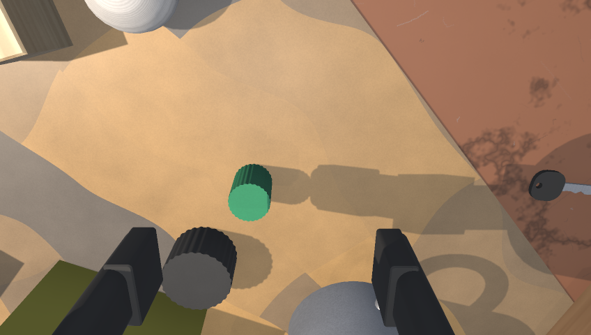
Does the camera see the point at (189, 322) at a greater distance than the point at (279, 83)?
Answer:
Yes
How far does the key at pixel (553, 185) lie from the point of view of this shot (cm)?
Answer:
About 24.3 centimetres
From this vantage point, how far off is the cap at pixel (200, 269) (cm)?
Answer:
About 22.8 centimetres
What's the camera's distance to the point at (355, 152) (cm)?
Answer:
About 23.3 centimetres
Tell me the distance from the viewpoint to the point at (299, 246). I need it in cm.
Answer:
About 25.7 centimetres
